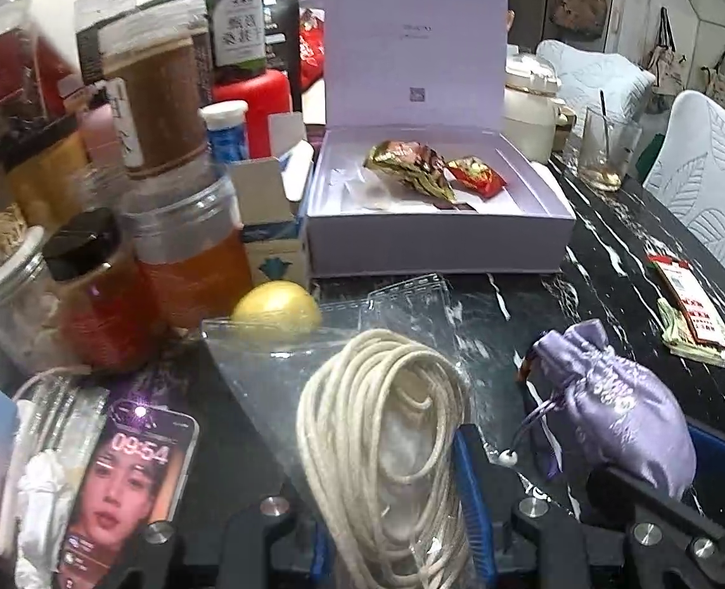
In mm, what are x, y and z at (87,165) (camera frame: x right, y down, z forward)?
(-234, -114, 255)

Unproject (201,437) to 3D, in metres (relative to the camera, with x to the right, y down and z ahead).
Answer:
(-0.101, 0.085, 0.213)

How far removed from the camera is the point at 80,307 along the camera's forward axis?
0.679ft

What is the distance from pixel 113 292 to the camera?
219mm

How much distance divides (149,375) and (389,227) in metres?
0.212

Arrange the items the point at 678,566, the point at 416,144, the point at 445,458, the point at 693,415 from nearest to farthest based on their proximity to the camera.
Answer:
the point at 678,566
the point at 445,458
the point at 693,415
the point at 416,144

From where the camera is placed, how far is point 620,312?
28.3 centimetres

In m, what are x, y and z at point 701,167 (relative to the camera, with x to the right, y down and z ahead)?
(0.523, -0.222, 0.414)

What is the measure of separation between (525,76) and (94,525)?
1.984ft

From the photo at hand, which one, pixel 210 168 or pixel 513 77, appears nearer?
pixel 210 168

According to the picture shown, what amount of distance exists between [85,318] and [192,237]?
9.5cm

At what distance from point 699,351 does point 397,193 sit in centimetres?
34.2

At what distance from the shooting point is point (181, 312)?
25.7 centimetres

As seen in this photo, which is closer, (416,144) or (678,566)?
(678,566)

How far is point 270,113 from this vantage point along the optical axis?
31.4cm

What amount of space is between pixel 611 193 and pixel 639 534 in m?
0.550

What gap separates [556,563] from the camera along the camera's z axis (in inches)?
2.11

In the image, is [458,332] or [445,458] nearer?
[445,458]

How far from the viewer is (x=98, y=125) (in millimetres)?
252

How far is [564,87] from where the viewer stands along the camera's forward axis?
773 mm

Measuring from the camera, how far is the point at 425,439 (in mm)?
102

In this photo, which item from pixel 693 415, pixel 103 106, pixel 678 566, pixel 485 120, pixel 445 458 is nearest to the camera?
pixel 678 566

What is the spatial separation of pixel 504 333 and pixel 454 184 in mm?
234
